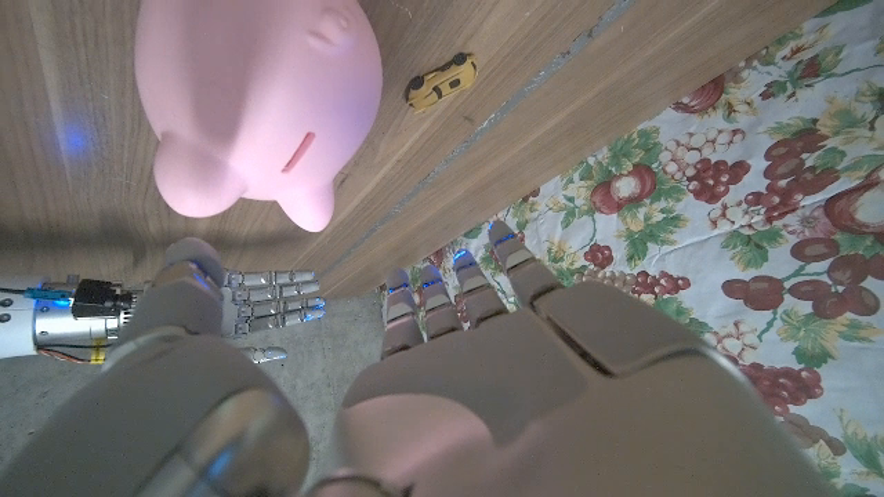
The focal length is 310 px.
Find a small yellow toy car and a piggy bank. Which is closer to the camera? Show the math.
Small yellow toy car: at (441, 79), depth ~ 28.4 cm
Piggy bank: at (263, 104), depth ~ 14.6 cm
Compare the depths: 14.6 < 28.4
Closer: piggy bank
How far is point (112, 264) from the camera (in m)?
0.44
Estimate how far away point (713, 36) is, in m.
0.35
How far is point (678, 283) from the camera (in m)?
0.45
